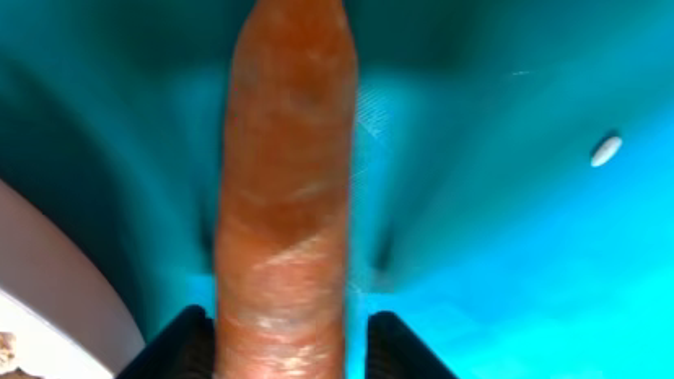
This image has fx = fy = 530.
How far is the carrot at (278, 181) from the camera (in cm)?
6.7
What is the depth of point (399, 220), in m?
0.084
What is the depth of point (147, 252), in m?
0.094
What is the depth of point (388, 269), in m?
0.093
